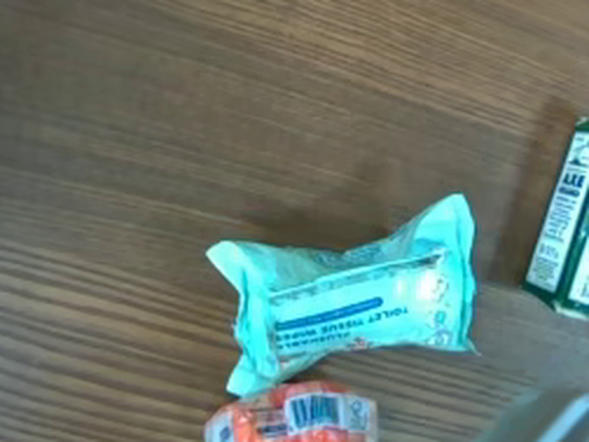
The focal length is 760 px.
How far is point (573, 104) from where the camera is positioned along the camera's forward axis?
0.389 meters

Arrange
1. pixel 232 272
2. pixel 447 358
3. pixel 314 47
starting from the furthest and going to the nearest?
pixel 447 358, pixel 314 47, pixel 232 272

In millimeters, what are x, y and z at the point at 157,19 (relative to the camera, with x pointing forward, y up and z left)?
(341, 90, 61)

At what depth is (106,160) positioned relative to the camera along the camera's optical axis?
1.140 feet

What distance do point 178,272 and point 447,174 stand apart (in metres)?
0.141

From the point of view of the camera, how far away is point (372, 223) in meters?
0.378

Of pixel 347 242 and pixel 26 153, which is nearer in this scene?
pixel 26 153

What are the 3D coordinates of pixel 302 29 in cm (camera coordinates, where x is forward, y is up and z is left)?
(35.4, 9.1, -0.4)

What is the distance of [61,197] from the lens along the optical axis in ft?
1.137

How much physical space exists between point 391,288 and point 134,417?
5.46 inches

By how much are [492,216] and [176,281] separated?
16.3 centimetres

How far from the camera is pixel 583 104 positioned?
390mm

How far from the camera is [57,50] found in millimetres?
335

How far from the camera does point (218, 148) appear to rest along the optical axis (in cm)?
35.7

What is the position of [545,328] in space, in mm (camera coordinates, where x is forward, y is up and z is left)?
(409, -59, -138)

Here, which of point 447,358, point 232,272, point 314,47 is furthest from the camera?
point 447,358

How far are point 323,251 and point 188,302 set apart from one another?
0.069 m

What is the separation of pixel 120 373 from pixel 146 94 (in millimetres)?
130

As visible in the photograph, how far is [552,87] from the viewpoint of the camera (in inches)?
15.17

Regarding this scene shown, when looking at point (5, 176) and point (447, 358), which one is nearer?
point (5, 176)

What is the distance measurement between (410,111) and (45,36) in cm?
17.1

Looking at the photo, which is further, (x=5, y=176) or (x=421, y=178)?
(x=421, y=178)

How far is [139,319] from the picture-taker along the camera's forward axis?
1.192 ft
